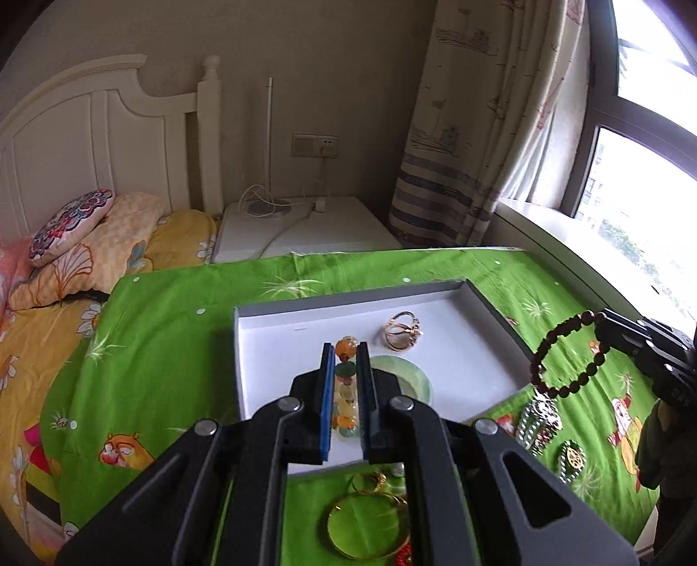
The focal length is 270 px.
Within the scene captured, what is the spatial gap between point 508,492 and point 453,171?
848 millimetres

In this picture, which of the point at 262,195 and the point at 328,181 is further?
the point at 328,181

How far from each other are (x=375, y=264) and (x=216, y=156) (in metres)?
0.734

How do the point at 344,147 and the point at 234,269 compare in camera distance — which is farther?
the point at 344,147

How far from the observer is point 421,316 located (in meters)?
0.315

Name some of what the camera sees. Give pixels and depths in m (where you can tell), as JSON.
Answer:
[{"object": "multicoloured bead bracelet", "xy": [346, 392]}, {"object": "small gold ring", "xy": [369, 480]}, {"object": "gold bangle", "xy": [369, 529]}, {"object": "grey box", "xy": [495, 316], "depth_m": 0.295}]

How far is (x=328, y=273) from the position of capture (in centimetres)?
36.3

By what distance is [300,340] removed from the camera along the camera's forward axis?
10.48 inches

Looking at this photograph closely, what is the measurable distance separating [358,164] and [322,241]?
45.3 centimetres

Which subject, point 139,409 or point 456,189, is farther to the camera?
point 456,189

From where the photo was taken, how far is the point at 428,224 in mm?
818

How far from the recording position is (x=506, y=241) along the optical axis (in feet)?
2.001

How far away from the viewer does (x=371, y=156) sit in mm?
997

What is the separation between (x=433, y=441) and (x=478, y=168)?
2.597ft

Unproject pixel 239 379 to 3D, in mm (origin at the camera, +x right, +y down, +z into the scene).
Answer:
(-85, 75, 191)

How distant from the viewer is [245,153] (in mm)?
840

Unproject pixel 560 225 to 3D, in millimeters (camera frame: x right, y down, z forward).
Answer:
(589, -161, 573)

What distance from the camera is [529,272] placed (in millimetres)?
456
